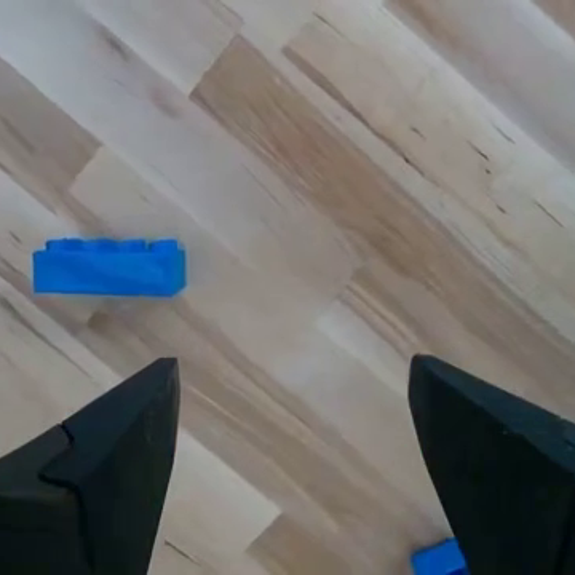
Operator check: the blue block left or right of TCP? left
